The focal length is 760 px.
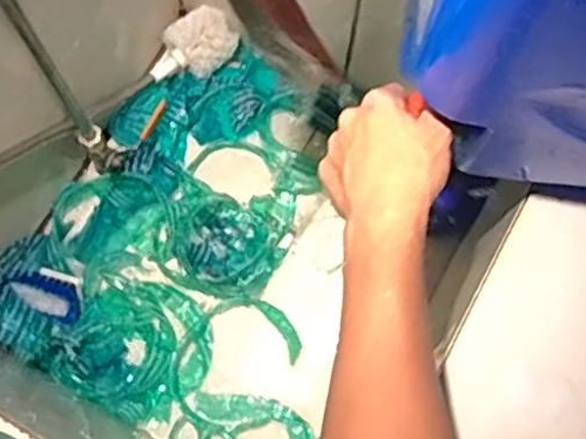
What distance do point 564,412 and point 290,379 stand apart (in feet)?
1.362

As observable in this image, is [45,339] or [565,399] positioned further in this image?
[45,339]

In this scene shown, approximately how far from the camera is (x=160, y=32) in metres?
1.011

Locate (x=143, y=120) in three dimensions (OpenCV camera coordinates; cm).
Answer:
(-19.0, -12.6, 96.8)

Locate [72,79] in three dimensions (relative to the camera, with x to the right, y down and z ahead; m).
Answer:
(-0.287, -0.182, 0.989)

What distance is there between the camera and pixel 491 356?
54.8 centimetres

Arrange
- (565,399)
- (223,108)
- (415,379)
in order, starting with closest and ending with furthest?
(415,379)
(565,399)
(223,108)

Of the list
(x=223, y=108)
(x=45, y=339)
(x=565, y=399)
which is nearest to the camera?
(x=565, y=399)

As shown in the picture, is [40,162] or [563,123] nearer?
[563,123]

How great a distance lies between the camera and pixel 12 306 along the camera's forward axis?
887mm

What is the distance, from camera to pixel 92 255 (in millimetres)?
925

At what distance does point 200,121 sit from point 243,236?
0.523 feet

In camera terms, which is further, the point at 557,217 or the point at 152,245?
the point at 152,245

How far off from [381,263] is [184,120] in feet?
1.954

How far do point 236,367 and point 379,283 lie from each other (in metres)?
0.520

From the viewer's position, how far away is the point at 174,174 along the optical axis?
96.7 cm

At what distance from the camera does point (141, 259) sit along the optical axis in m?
0.939

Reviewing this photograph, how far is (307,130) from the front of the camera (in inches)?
39.35

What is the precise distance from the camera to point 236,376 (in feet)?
2.981

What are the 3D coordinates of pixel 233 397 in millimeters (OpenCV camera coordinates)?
(-71, 212, 903)

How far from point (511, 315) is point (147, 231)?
20.72 inches

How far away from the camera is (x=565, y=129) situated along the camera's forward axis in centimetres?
44.7

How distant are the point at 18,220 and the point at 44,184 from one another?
0.055 meters
